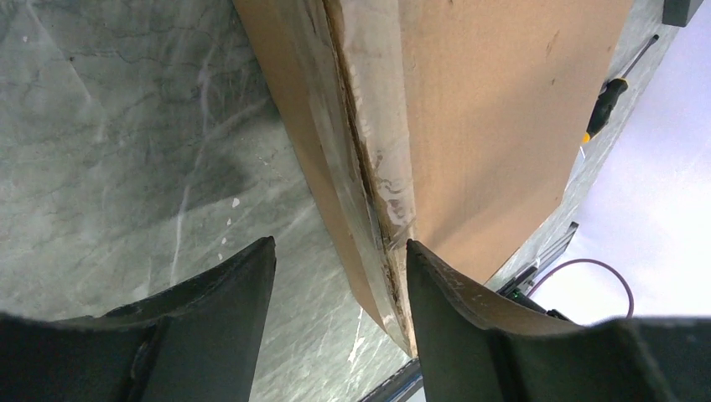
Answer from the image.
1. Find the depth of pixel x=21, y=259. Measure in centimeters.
Pixel x=21, y=259 sits about 11.9 centimeters away.
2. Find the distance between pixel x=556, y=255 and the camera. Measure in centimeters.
Looks like 78.8 centimeters.
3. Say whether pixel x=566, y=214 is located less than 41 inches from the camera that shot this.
Yes
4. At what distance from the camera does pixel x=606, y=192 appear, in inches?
It's 28.6 inches away.
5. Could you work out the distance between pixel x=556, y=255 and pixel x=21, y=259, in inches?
34.4 inches
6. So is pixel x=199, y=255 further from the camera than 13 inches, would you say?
No
